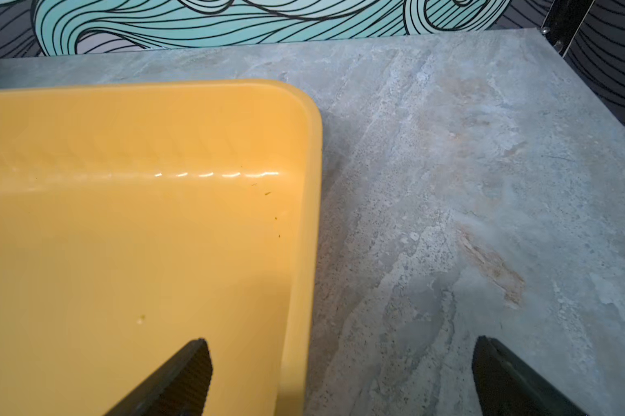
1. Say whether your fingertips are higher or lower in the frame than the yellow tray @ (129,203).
The fingertips are lower in the frame.
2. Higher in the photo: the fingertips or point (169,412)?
In the photo, the fingertips appear higher than point (169,412).
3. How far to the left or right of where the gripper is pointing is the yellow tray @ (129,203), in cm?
Maybe 15.0 centimetres left.
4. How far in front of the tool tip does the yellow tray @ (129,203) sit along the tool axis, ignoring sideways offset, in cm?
11.2 centimetres from the fingertips.
